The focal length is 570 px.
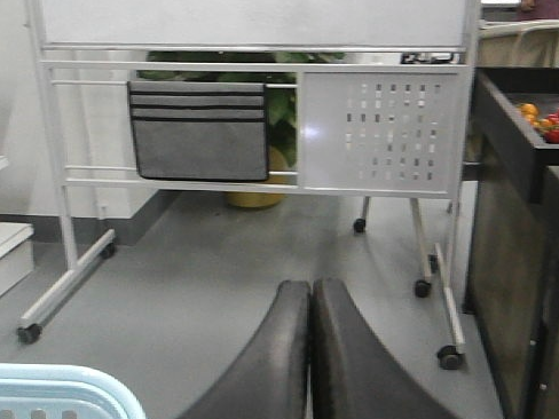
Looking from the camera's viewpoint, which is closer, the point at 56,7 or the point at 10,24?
the point at 56,7

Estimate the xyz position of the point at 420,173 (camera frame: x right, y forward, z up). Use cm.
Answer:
(40.0, 158.9, 10.2)

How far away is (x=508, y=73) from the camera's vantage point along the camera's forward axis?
1.51 m

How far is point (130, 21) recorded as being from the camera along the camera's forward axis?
1548 millimetres

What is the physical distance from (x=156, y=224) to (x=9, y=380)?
2145 mm

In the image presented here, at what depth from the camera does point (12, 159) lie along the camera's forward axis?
2.19 m

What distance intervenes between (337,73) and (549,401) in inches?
36.90

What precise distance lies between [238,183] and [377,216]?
3.003ft

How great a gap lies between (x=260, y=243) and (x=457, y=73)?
105.8cm

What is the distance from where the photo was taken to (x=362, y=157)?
1.60m

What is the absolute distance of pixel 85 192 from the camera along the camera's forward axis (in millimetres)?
2177

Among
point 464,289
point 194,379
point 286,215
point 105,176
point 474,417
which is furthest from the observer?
point 286,215

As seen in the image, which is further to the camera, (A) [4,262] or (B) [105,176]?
(B) [105,176]

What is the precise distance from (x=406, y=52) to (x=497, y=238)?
53.2cm

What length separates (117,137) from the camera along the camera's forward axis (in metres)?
2.08

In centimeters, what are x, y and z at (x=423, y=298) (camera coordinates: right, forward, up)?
(46.0, 182.0, -28.5)

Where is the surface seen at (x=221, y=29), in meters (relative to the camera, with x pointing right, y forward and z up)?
(-0.156, 1.514, 0.485)

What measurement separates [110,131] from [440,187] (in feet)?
3.89

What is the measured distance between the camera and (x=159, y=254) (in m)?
2.18

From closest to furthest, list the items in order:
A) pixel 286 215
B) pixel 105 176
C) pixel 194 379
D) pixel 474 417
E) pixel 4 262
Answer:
pixel 474 417 < pixel 194 379 < pixel 4 262 < pixel 105 176 < pixel 286 215

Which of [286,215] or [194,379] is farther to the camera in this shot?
[286,215]

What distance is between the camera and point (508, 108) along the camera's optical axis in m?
1.15

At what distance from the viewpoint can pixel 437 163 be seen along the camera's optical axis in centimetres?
156.9
